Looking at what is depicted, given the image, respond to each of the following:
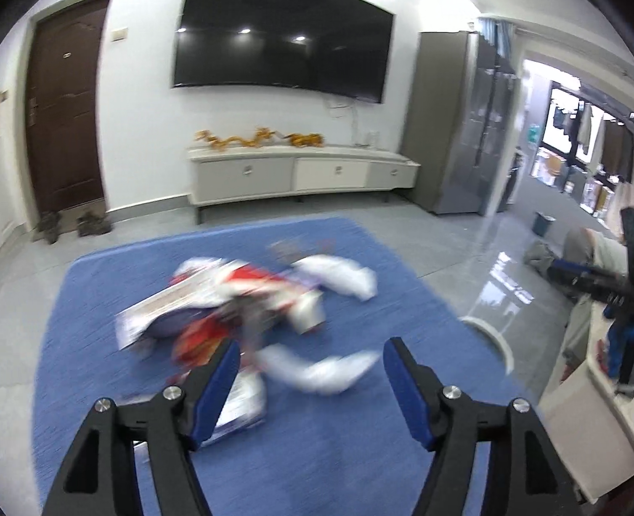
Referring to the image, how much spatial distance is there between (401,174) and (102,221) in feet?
7.47

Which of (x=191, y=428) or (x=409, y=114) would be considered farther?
(x=409, y=114)

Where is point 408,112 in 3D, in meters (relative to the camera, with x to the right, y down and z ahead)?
(0.845, -1.349, 2.010)

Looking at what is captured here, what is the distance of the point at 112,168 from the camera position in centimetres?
117.3

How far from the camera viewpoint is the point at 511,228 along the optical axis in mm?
2425

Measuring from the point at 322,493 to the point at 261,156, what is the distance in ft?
4.94

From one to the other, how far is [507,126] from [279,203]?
2511 millimetres

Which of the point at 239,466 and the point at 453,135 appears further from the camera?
the point at 453,135

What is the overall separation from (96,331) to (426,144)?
2372mm

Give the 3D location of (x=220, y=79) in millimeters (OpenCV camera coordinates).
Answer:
(-558, -1064, 1182)

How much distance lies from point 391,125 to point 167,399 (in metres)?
2.45

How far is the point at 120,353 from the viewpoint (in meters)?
0.22

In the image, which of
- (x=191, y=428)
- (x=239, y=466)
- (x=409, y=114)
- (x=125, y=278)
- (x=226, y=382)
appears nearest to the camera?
(x=191, y=428)

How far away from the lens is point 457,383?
256 millimetres

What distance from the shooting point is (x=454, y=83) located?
4.938 ft

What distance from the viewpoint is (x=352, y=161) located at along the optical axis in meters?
1.73

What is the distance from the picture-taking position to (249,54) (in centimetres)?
115.6

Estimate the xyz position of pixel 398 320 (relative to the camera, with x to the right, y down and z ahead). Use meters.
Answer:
(0.112, 0.085, 0.335)

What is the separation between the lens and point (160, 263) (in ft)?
1.18

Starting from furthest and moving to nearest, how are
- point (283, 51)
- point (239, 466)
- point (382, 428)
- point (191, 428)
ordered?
point (283, 51) → point (382, 428) → point (239, 466) → point (191, 428)

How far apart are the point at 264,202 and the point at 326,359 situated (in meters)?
1.62

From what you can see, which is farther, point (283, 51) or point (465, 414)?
point (283, 51)

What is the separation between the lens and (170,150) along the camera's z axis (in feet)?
4.36
